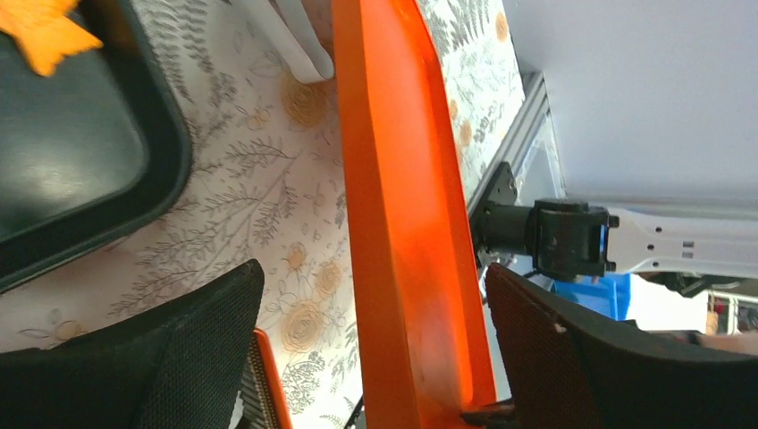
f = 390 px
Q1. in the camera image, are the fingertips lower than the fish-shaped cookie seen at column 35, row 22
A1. yes

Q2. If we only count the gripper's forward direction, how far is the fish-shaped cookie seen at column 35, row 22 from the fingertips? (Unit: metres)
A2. approx. 0.08 m

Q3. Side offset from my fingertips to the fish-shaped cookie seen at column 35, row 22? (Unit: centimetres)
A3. left 14 cm

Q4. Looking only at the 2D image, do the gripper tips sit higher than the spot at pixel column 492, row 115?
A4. no

